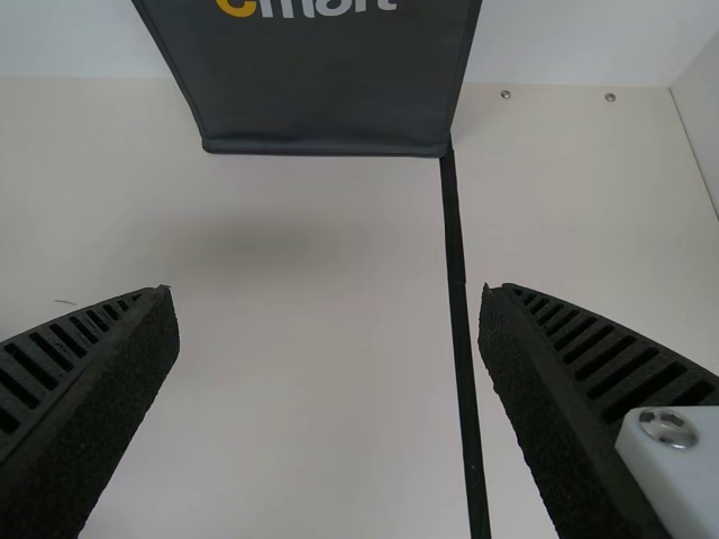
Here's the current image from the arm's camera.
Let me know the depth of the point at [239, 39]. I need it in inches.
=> 15.9 in
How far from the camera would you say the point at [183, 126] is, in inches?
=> 21.9 in
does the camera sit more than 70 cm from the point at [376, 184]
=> no
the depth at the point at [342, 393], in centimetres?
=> 42.2 cm
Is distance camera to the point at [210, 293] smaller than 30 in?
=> yes
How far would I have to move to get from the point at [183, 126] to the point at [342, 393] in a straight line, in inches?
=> 15.3 in
